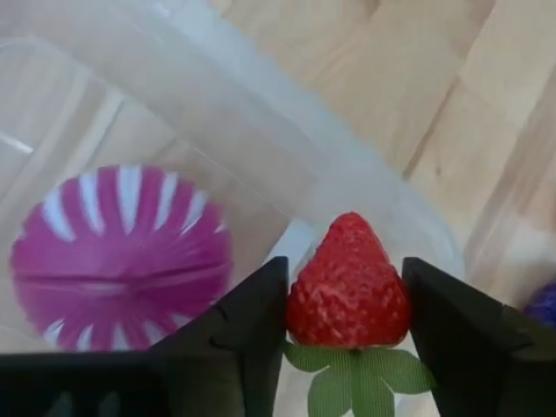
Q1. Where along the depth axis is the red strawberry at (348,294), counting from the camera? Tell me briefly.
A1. 8.5 centimetres from the camera.

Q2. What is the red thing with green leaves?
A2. It looks like a strawberry, probably a toy one.

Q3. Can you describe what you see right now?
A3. My dark gripper fingers are around a red strawberry with green leaves, above a clear plastic container holding a magenta and white ball, on a light wooden surface with part of a dark blue object at the right edge.

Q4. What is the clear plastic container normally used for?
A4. Holding or storing things.

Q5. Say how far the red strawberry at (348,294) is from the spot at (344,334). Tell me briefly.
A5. Somewhere around 0.9 centimetres.

